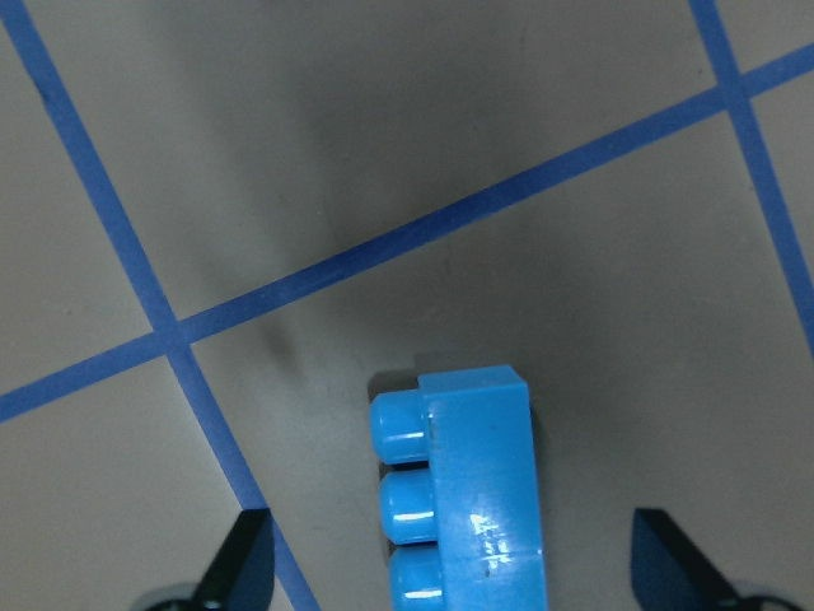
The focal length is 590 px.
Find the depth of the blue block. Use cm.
roughly 18.6cm

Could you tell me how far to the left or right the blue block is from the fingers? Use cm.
0.6cm right

